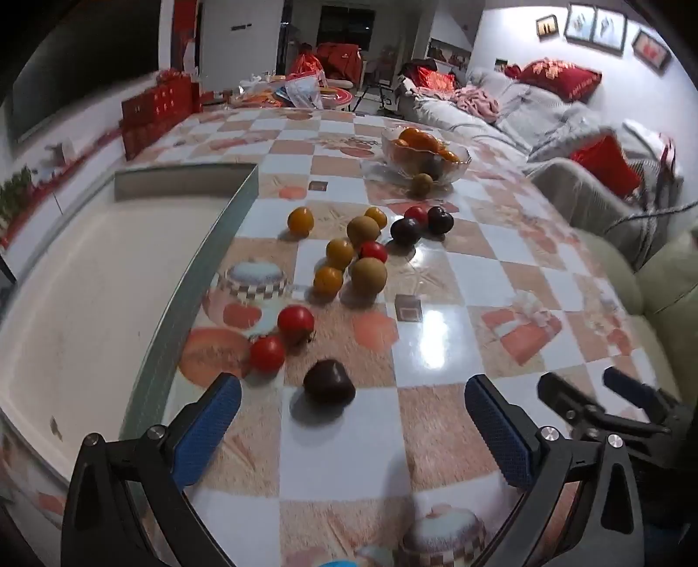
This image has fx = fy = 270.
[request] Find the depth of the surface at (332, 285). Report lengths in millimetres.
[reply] 178
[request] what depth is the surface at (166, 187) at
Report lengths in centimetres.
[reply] 22.3
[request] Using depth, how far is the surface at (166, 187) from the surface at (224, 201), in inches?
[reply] 3.0
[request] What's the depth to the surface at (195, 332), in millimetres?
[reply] 152
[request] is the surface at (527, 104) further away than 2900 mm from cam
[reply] No.
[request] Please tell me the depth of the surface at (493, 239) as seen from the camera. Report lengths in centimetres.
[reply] 26.8
